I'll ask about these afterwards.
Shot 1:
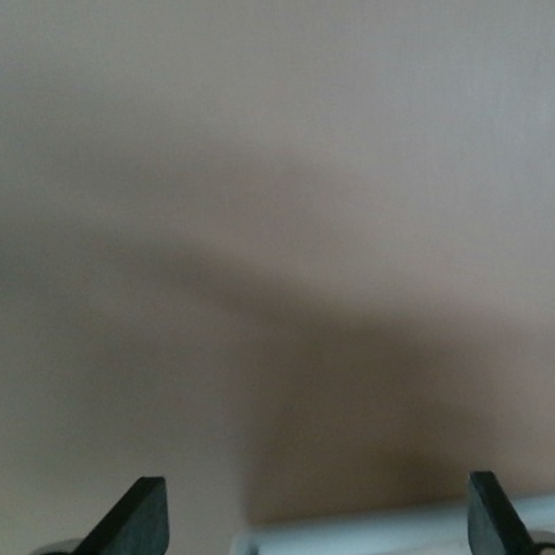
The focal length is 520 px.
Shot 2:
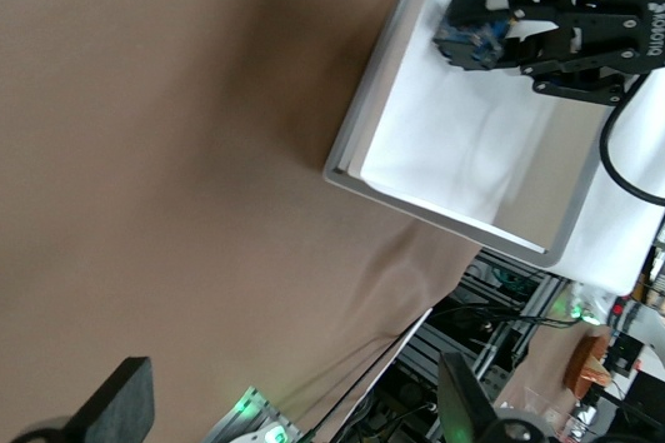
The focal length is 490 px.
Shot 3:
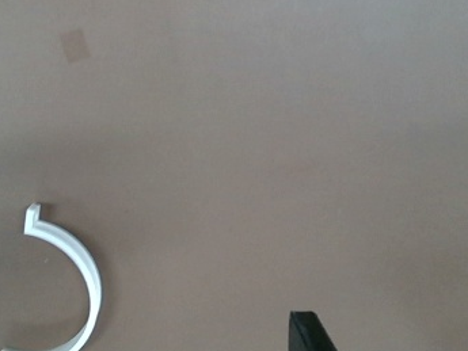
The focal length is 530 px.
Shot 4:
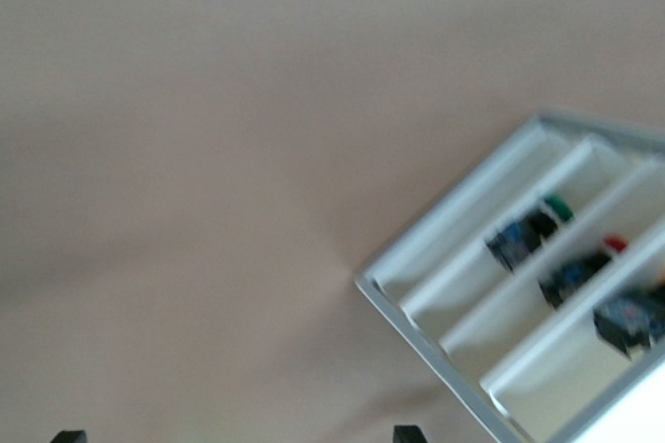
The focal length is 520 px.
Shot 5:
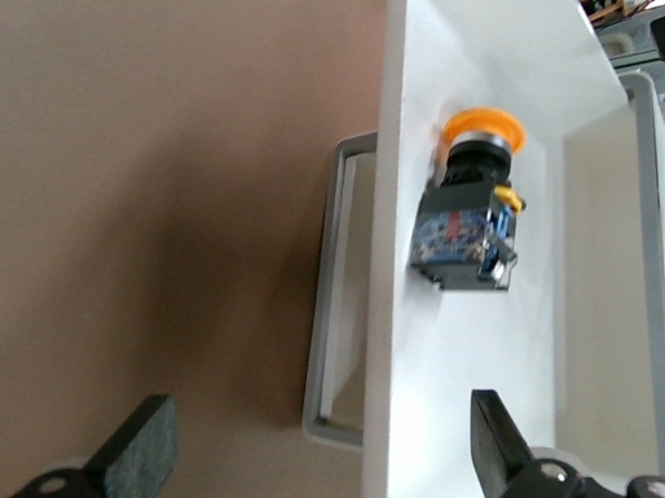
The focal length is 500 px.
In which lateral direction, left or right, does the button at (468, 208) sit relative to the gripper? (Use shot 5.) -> Relative to the end effector, the button at (468, 208) falls on the right.
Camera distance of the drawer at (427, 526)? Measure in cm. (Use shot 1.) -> Looking through the camera, the drawer at (427, 526) is about 38.6 cm away.
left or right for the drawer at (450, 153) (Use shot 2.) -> To bring the tool in line with the drawer at (450, 153), nudge it right.
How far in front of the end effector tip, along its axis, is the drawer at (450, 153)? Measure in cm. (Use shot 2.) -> Ignoring sideways offset, the drawer at (450, 153) is ahead of the fingertips along the approach axis by 22.0 cm.
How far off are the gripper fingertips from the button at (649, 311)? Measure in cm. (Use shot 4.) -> The straight-line distance between the gripper tips and the button at (649, 311) is 35.8 cm.
